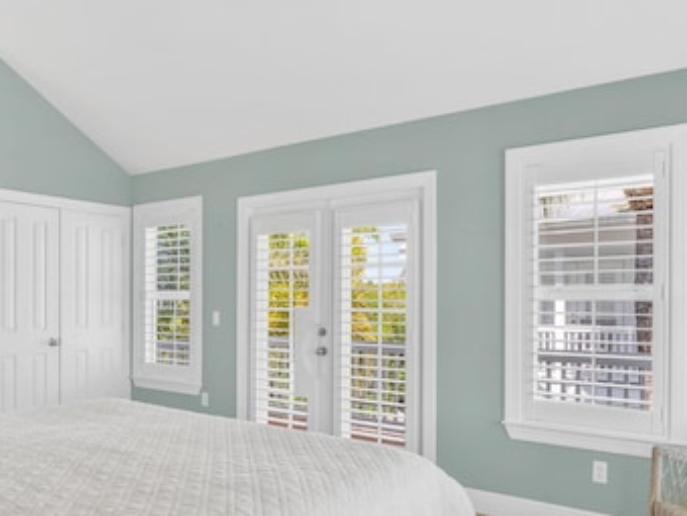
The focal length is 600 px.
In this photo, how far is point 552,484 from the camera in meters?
3.28

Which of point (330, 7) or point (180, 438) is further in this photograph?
point (330, 7)

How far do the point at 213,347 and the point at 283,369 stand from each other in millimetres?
715

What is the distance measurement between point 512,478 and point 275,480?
2.19m

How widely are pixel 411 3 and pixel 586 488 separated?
266 centimetres

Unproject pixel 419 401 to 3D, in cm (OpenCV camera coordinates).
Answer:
(46, 90, 371)

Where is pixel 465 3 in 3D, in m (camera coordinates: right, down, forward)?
(0.59, -1.23, 3.07)

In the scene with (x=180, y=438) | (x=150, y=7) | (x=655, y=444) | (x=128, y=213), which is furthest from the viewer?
(x=128, y=213)

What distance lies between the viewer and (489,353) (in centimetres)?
350

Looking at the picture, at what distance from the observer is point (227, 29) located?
3.59m

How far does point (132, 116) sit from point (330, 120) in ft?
5.21

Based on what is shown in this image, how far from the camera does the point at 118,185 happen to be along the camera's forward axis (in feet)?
17.1

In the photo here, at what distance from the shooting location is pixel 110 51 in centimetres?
401

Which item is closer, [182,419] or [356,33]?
[182,419]

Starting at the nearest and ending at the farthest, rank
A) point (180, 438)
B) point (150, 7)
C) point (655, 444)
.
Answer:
1. point (180, 438)
2. point (655, 444)
3. point (150, 7)

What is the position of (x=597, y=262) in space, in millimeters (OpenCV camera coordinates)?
(1296, 31, 3180)

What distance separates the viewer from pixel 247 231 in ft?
15.0

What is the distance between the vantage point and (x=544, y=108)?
3.45 m

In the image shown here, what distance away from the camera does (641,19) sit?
116 inches

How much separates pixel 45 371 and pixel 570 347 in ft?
12.3

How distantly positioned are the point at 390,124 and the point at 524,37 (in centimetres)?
103

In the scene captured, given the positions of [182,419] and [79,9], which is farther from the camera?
[79,9]

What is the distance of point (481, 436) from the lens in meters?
3.50
